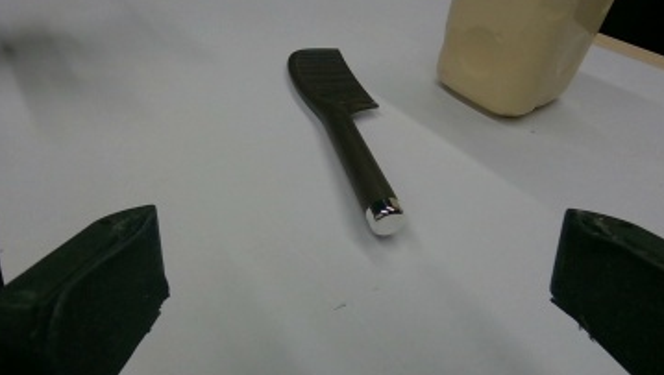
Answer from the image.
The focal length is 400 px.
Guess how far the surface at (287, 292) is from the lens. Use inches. From the viewpoint of this photo, the surface at (287, 292) is 7.3 inches away.
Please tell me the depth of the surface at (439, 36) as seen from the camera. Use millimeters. The surface at (439, 36) has a depth from the camera of 398 millimeters.
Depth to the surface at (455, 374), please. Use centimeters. The surface at (455, 374) appears at a camera distance of 16.2 centimeters.
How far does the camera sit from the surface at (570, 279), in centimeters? From the viewpoint of this photo, the surface at (570, 279) is 8.1 centimeters away.
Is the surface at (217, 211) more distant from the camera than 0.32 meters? no
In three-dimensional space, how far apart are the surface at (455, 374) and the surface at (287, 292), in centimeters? The Euclidean distance from the surface at (455, 374) to the surface at (287, 292) measures 7.9 centimeters.
